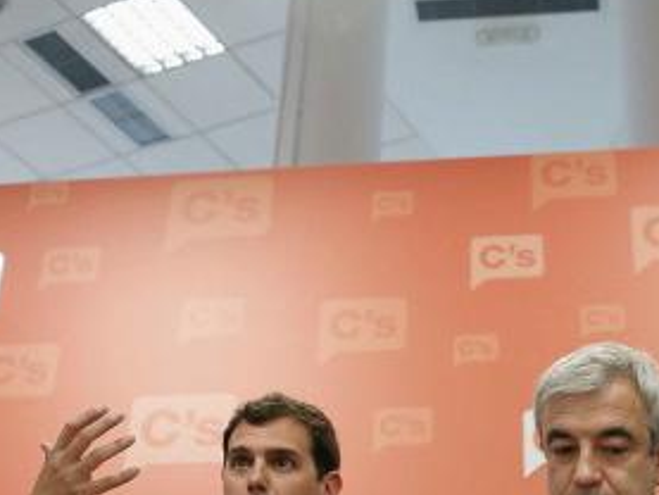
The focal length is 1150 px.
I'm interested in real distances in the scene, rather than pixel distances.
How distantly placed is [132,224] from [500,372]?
4.54ft

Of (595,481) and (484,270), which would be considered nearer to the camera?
(595,481)

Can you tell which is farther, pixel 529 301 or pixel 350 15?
pixel 350 15

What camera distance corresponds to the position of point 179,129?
265 inches

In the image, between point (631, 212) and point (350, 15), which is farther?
point (350, 15)

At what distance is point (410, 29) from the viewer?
20.3 ft

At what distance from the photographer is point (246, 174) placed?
401cm

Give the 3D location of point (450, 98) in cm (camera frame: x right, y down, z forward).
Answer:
(69, -85, 657)

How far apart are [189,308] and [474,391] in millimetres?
992

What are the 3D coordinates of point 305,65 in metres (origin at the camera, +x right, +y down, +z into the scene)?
(-0.09, -0.75, 4.83)

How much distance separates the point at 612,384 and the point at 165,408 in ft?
6.93

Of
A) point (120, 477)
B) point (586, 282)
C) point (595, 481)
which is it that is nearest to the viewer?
point (120, 477)

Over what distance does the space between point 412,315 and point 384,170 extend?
0.55 m

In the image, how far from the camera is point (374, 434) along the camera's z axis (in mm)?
3496

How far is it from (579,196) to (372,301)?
76cm

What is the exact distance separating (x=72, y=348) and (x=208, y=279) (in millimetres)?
482

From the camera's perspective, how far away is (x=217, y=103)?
6.53 m

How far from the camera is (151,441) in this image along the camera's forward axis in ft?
11.9

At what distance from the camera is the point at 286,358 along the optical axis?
3.69 meters

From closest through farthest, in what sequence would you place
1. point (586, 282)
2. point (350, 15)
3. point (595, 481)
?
point (595, 481) < point (586, 282) < point (350, 15)

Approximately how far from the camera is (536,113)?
6.64m

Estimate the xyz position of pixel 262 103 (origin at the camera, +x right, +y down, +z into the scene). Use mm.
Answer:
(-361, -798, 6530)

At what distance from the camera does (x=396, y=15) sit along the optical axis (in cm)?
613
